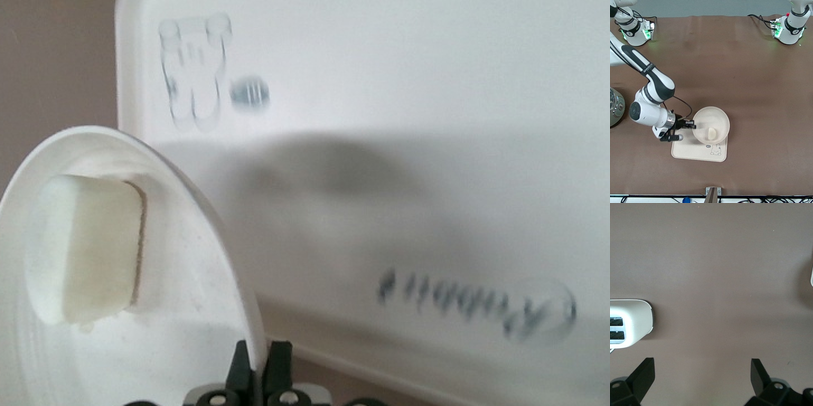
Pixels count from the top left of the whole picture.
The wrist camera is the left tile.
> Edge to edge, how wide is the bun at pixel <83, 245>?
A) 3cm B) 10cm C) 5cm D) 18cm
C
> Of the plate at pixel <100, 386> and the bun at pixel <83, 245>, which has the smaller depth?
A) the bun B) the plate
A
